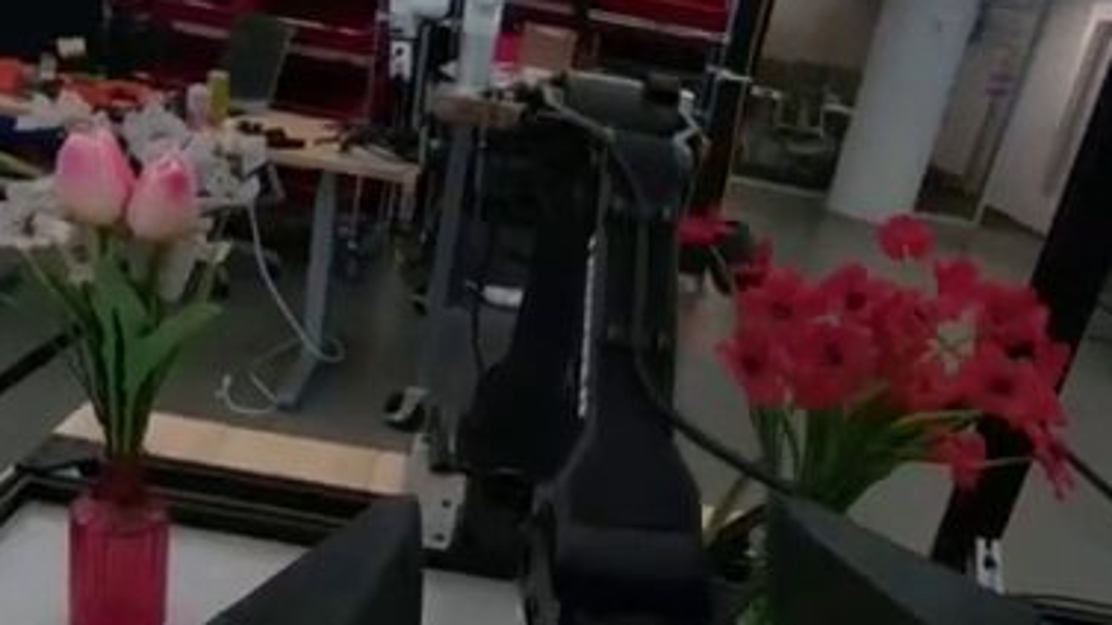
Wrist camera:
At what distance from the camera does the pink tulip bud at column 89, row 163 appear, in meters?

~0.453 meters

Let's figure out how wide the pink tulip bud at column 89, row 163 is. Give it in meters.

~0.036 meters

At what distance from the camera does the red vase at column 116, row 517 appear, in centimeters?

~58.6 centimeters

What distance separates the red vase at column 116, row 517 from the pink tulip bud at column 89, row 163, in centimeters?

~23.4 centimeters

